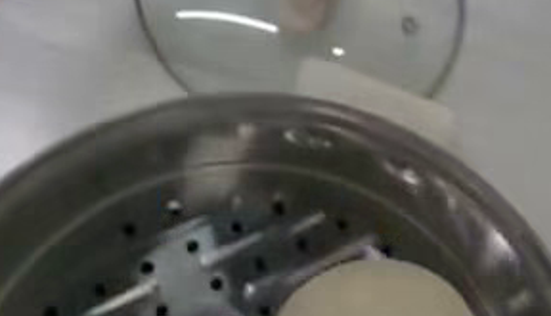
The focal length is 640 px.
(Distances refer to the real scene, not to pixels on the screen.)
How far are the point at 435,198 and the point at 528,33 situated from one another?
0.350 metres

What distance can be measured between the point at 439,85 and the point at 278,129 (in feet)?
0.956

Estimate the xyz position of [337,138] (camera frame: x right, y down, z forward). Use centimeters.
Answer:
(3.0, -0.9, 30.3)

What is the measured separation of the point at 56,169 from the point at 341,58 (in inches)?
13.14

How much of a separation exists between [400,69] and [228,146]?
0.916 feet

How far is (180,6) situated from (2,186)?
1.083 ft

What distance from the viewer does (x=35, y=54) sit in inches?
21.03

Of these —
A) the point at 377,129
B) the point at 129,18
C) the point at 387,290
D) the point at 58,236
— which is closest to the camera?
the point at 387,290

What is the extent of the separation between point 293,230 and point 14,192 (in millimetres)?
137

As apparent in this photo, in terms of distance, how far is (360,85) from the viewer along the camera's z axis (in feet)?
1.050

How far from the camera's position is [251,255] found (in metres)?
0.330

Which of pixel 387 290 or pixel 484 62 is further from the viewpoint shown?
pixel 484 62

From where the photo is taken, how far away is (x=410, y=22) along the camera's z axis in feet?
1.882

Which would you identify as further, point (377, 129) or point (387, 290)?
point (377, 129)

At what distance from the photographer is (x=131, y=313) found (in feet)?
1.033

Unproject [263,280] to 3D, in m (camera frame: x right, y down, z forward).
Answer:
(-0.006, 0.063, 0.326)

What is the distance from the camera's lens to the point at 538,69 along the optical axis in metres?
0.570

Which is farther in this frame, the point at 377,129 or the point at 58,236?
the point at 58,236

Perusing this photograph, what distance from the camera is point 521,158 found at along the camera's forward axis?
1.755ft

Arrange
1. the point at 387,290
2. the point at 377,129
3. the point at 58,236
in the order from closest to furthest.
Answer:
1. the point at 387,290
2. the point at 377,129
3. the point at 58,236

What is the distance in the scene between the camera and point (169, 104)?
28.3 centimetres

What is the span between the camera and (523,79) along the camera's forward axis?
564 millimetres

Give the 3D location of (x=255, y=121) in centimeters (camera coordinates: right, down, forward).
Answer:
(-0.8, -1.6, 29.8)
